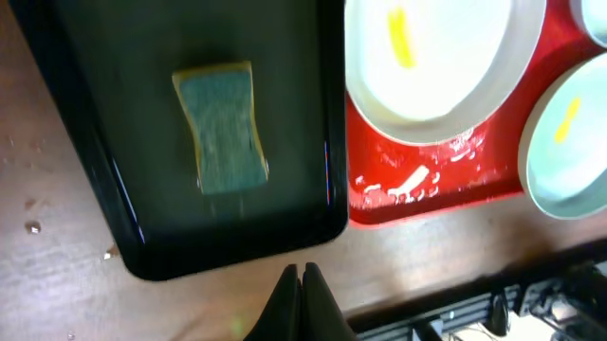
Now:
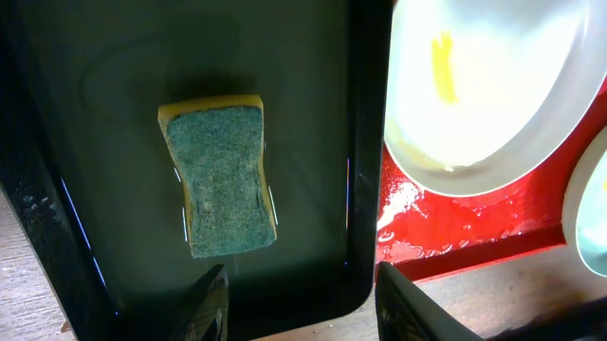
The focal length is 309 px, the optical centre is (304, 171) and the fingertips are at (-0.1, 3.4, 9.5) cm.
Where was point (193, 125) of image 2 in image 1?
[199, 85]
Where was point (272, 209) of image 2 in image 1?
[262, 153]
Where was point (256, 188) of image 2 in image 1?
[249, 135]
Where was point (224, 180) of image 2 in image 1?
[224, 129]
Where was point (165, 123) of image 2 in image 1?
[178, 84]
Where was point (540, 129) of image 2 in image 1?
[491, 85]
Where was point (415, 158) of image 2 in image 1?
[384, 115]
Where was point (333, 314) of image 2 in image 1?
[314, 243]
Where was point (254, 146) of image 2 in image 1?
[246, 101]
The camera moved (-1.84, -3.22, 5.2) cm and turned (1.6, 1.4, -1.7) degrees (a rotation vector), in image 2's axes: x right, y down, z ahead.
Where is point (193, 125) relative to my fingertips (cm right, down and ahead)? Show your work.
Same point in image 1: (199, 85)
Lens distortion: small
Corrected for the turn = (199, 85) rotated by (-1.6, -1.4, 1.7) degrees = (194, 90)
Disparity in y = 90 - 125 = -35 px
Pixels from centre = 90 - 171 = -81 px
Depth = (focal length * move down - pixels from centre * move ahead) / disparity = (309 * (-3.22) - (-81) * 5.2) / (-35) = (-994.98 - (-421.2)) / (-35) = -573.78 / (-35) = 16.4 cm
Right of the camera = (x - centre x) * depth / focal length = (193 - 304) * 16.4 / 309 = -5.9 cm
Down from the camera = (y - centre y) * depth / focal length = (125 - 171) * 16.4 / 309 = -2.4 cm
From the fingertips = (right, down, depth) - fingertips = (-5.9, -2.4, 16.4) - (-0.1, 3.4, 9.5) = (-5.8, -5.8, 6.9) cm
If I closed now, would that point be between the fingertips? no
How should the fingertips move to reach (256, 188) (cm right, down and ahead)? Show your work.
Same point in image 1: (249, 135)
Lens distortion: small
Corrected for the turn = (249, 135) rotated by (-1.6, -1.4, 1.7) degrees = (242, 142)
Disparity in y = 142 - 188 = -46 px
Pixels from centre = 142 - 171 = -29 px
Depth = (focal length * move down - pixels from centre * move ahead) / disparity = (309 * (-3.22) - (-29) * 5.2) / (-46) = (-994.98 - (-150.8)) / (-46) = -844.18 / (-46) = 18.4 cm
Right of the camera = (x - centre x) * depth / focal length = (256 - 304) * 18.4 / 309 = -2.9 cm
Down from the camera = (y - centre y) * depth / focal length = (188 - 171) * 18.4 / 309 = 1.0 cm
From the fingertips = (right, down, depth) - fingertips = (-2.9, 1.0, 18.4) - (-0.1, 3.4, 9.5) = (-2.8, -2.4, 8.9) cm
If I closed now, would that point be between the fingertips? no
